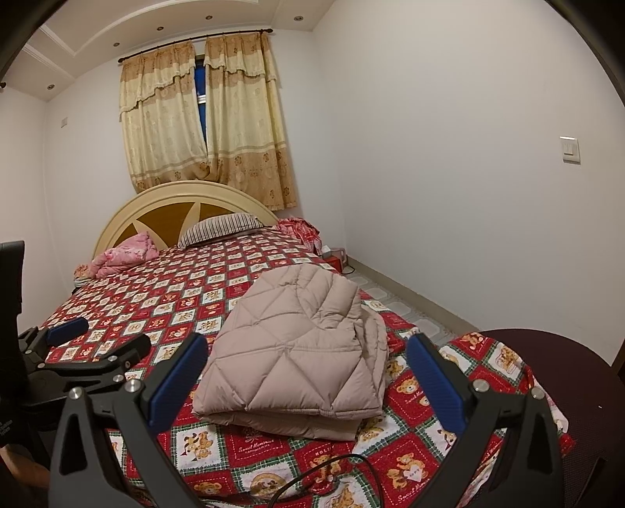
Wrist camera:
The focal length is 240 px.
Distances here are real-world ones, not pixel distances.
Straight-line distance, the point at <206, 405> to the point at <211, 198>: 1.80m.
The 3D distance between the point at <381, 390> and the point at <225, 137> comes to 2.01m.
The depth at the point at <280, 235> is 1.63m.
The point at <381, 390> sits 0.26m from the camera.
